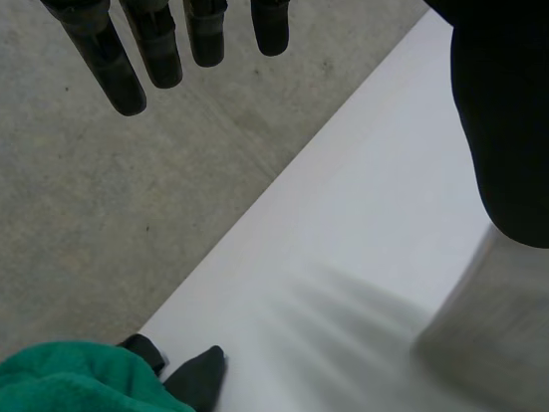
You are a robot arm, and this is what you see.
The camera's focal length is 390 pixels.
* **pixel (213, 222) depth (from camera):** 65.2 centimetres
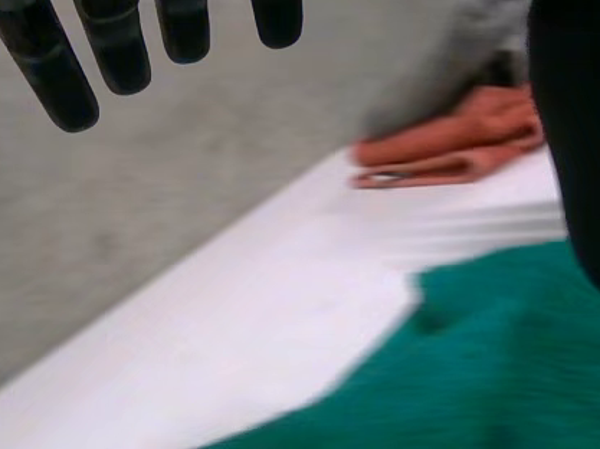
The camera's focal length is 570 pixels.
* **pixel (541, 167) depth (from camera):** 47.7 centimetres
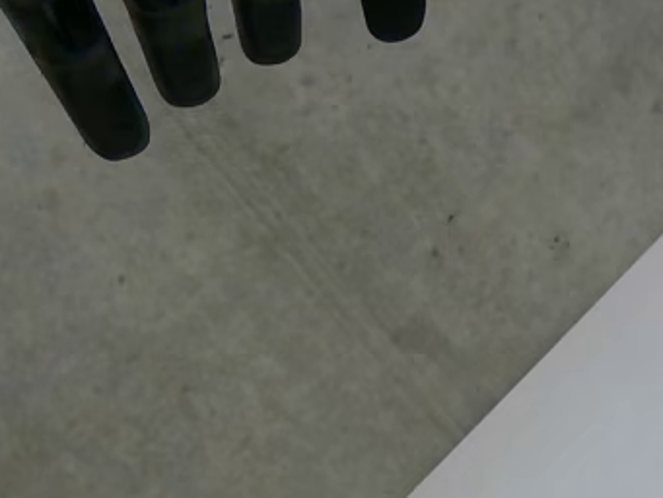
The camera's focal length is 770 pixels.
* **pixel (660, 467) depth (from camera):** 43.1 centimetres
